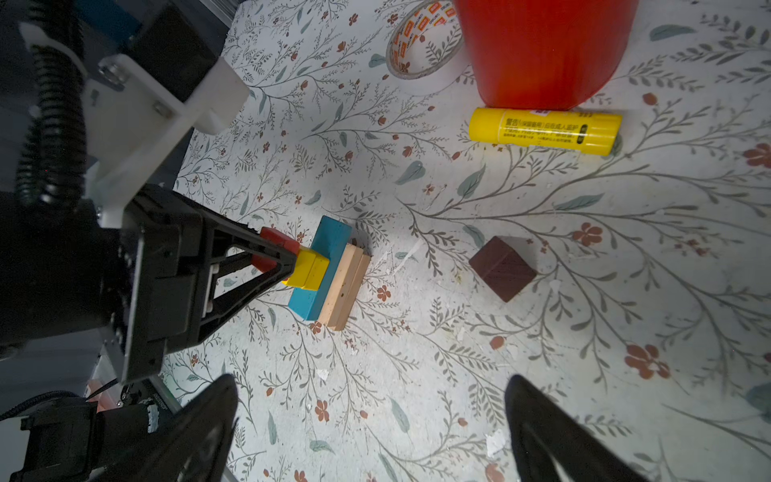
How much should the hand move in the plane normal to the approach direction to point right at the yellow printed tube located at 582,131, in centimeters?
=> To center the yellow printed tube located at 582,131 on the tool axis, the gripper moves 14.4 centimeters to the right and 6.4 centimeters up.
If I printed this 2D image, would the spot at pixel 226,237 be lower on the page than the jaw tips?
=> No.
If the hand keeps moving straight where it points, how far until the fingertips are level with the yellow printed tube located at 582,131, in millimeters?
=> The yellow printed tube located at 582,131 is 127 millimeters ahead.
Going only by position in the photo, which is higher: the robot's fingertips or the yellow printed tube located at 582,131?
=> In the photo, the yellow printed tube located at 582,131 appears higher than the robot's fingertips.
